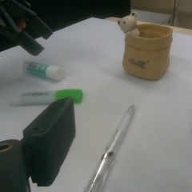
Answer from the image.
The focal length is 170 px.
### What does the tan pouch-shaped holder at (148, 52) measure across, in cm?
7.3 centimetres

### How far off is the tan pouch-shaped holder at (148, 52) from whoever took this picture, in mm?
275 millimetres

